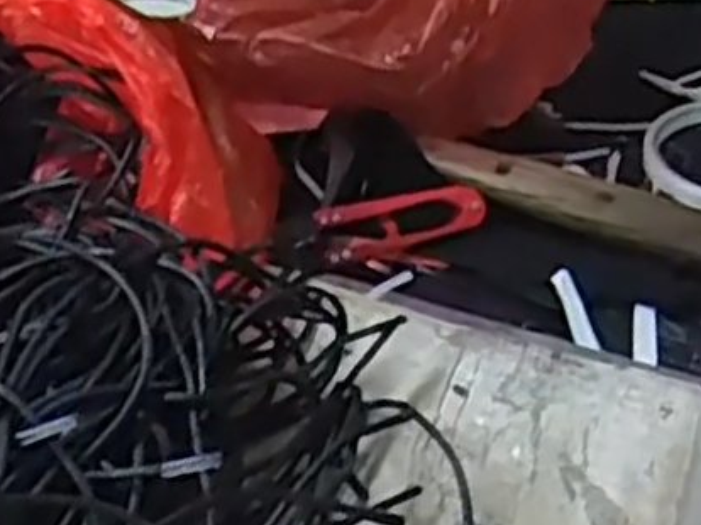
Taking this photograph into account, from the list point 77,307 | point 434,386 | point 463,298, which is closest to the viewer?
point 77,307

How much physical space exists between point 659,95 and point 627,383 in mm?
231

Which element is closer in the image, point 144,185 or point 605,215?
point 144,185

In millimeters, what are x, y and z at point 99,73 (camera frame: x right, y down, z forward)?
(-86, -64, 409)

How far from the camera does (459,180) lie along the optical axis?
0.48 meters

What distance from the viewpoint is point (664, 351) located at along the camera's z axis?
1.413 feet

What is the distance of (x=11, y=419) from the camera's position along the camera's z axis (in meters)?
0.29

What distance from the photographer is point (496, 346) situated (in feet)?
1.31

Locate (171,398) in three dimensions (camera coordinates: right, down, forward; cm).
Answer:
(-4.7, 3.6, 32.0)

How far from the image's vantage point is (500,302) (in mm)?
451

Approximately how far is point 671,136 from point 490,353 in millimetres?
194

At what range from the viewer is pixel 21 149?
1.370 ft

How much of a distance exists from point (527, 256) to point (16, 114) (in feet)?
0.65

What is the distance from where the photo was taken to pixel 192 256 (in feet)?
1.21

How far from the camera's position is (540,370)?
0.39 m

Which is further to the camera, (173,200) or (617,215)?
(617,215)

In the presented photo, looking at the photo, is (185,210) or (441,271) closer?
(185,210)

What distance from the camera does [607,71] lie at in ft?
1.87

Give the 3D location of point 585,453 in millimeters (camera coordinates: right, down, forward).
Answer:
(71, 58, 360)

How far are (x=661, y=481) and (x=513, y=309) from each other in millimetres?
110

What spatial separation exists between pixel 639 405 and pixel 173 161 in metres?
0.17

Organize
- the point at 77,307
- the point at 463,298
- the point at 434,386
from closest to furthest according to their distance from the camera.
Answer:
the point at 77,307 → the point at 434,386 → the point at 463,298

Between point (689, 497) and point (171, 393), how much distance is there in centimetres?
15.4
